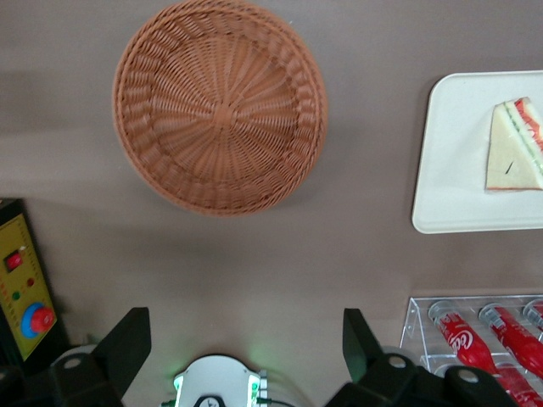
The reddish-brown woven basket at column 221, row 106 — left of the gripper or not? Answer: yep
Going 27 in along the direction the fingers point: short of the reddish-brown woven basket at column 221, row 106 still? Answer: nope
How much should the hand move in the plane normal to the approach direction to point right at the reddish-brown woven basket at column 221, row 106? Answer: left 2.5 in, then up 5.8 in
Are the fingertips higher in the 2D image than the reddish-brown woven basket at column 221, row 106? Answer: nope
